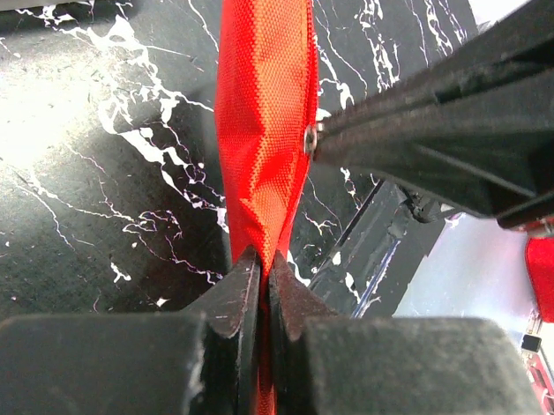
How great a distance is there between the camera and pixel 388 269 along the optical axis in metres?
0.388

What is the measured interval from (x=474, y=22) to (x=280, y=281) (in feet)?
1.991

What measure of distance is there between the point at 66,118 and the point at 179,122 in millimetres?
69

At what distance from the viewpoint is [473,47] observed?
4.30 inches

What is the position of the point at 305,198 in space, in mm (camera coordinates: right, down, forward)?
(26, -8, 312)

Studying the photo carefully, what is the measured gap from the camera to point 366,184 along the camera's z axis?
1.199ft

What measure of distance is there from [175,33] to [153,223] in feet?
0.431

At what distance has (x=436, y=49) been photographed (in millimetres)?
458

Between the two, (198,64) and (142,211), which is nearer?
(142,211)

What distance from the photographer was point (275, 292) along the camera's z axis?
94 mm

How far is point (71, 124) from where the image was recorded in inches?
7.76

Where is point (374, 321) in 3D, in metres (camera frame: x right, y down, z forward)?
(0.010, 0.011, 0.034)

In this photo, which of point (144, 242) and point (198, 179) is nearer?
point (144, 242)

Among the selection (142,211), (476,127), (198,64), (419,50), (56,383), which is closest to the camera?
(56,383)

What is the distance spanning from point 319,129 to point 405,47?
0.349m

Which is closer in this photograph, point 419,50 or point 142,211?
point 142,211

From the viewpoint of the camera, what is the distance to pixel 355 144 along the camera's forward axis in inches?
4.90

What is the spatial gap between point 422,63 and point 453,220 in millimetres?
215

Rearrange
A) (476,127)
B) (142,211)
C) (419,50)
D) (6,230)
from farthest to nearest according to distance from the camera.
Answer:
(419,50) → (142,211) → (6,230) → (476,127)

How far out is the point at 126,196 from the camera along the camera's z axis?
0.709 ft

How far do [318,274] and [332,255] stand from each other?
2.5cm

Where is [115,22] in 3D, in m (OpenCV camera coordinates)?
(-0.101, -0.116, 0.212)

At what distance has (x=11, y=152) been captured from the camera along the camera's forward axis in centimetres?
18.0
